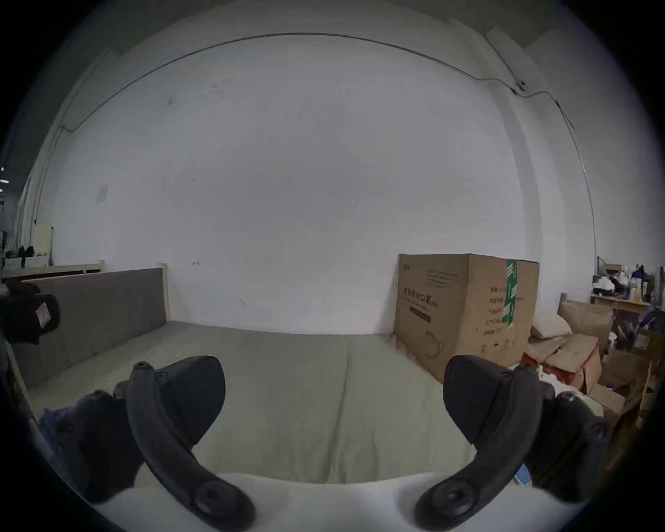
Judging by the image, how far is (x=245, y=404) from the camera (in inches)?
18.02

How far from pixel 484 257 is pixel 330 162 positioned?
0.947 metres

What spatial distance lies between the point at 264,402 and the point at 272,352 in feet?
1.178

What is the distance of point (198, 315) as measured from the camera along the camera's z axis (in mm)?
1051

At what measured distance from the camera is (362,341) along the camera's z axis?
103.0 cm

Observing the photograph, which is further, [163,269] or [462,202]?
[462,202]

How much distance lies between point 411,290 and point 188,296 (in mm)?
1341

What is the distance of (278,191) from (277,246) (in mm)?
321

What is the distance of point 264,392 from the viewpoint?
1.760 ft

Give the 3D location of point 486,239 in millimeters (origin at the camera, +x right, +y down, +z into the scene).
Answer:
(1154, -204, 1168)

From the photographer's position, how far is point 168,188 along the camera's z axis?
97.3 centimetres

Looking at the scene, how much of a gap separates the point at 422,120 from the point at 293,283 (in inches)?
56.87

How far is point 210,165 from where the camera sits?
1.004 metres

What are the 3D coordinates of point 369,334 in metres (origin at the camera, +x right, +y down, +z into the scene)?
(0.226, 0.415, 1.137)

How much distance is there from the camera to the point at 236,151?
3.329 feet

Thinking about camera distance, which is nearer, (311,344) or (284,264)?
(311,344)

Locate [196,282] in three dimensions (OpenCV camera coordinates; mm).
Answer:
(-849, 98, 1042)

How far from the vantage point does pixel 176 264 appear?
1.017 m

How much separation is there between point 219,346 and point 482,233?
5.942ft

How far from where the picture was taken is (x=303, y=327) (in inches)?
43.88
